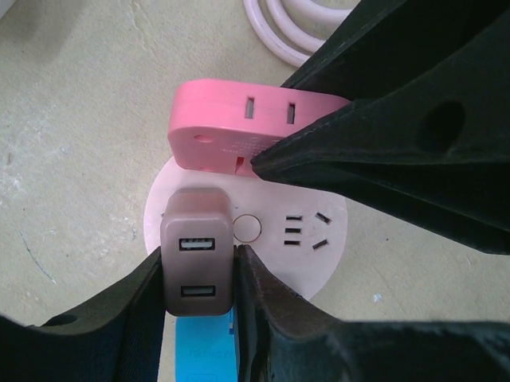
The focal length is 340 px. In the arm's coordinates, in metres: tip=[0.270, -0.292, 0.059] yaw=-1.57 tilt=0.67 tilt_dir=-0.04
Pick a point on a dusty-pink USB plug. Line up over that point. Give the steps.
Dusty-pink USB plug: pixel (198, 239)
Where the gripper would land: (206, 250)
Gap right in the image ≈ -0.002 m
Gap up in the image ≈ 0.013 m
Image right, in the arm's axes = (cos(yaw), sin(yaw)) = (cos(-1.57), sin(-1.57)) = (0.001, -1.000)
Image up, in the arm's axes = (-sin(yaw), cos(yaw)) = (1.000, 0.001)
Move = gap right × image right + gap up × image up = -0.002 × (0.001, -1.000) + 0.013 × (1.000, 0.001) = (0.013, 0.002) m
New position = tip + move = (0.270, -0.292) + (0.013, 0.002) = (0.283, -0.290) m
Distance to move = √(0.013² + 0.002²) = 0.013 m
Lined up already (within 0.02 m)? 0.013 < 0.02, so yes
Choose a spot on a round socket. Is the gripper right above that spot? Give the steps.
Round socket: pixel (292, 259)
Where the gripper would land: (206, 250)
Gap right in the image ≈ 0.044 m
Gap up in the image ≈ -0.013 m
Image right, in the arm's axes = (cos(yaw), sin(yaw)) = (cos(-1.57), sin(-1.57)) = (0.001, -1.000)
Image up, in the arm's axes = (-sin(yaw), cos(yaw)) = (1.000, 0.001)
Move = gap right × image right + gap up × image up = 0.044 × (0.001, -1.000) + (-0.013) × (1.000, 0.001) = (-0.013, -0.044) m
New position = tip + move = (0.270, -0.292) + (-0.013, -0.044) = (0.257, -0.336) m
Distance to move = √((-0.013)² + (-0.044)²) = 0.046 m
Lined up (within 0.02 m)? 0.046 ≥ 0.02, so no
